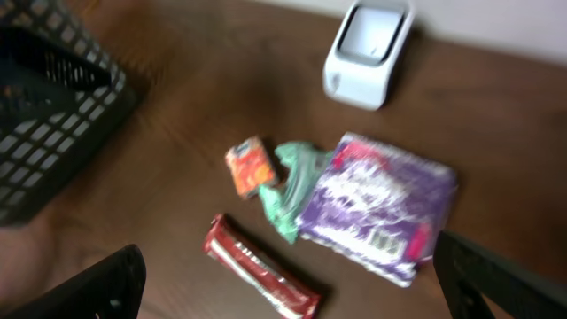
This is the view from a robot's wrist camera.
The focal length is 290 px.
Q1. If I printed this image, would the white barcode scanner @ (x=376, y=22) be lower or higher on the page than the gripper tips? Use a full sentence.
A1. In the image, the white barcode scanner @ (x=376, y=22) appears higher than the gripper tips.

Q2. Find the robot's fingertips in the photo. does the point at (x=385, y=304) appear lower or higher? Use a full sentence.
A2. The point at (x=385, y=304) is lower in the photo.

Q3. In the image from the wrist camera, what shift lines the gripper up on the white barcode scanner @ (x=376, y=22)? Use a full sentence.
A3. In the plane normal to the approach direction, the tool must move to align with the white barcode scanner @ (x=376, y=22) by 12.2 cm right and 7.8 cm up.

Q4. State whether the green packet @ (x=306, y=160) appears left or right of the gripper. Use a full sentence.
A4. To reach the green packet @ (x=306, y=160), the hand has to go right.

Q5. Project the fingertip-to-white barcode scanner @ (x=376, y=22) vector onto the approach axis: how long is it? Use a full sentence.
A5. In the gripper's forward direction, the gap from the tips to the white barcode scanner @ (x=376, y=22) measures 33.9 cm.

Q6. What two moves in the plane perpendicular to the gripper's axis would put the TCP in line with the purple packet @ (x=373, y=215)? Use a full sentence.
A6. The in-plane displacement from the gripper axis to the purple packet @ (x=373, y=215) amounts to 8.9 cm right and 9.5 cm down.

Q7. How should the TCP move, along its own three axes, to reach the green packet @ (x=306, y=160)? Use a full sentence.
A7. Using the gripper's own axes, the move from the fingertips to the green packet @ (x=306, y=160) is 2.9 cm right, 7.6 cm down and 24.5 cm forward.

